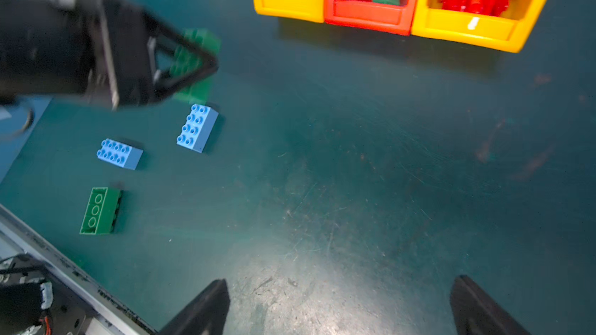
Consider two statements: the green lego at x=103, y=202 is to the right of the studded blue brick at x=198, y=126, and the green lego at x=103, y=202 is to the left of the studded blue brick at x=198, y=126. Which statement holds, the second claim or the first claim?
The second claim.

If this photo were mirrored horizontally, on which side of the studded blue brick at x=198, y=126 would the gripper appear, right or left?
Left.

